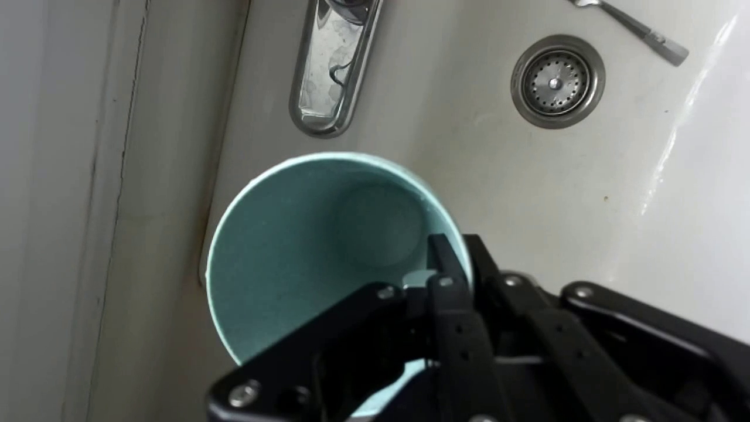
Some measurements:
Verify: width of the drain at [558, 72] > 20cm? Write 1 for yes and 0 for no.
0
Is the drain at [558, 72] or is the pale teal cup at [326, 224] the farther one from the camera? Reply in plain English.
As for the drain at [558, 72] and the pale teal cup at [326, 224], the farther away is the drain.
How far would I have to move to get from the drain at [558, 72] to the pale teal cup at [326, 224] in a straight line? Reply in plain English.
The distance separating the drain at [558, 72] and the pale teal cup at [326, 224] is roughly 44.3cm.
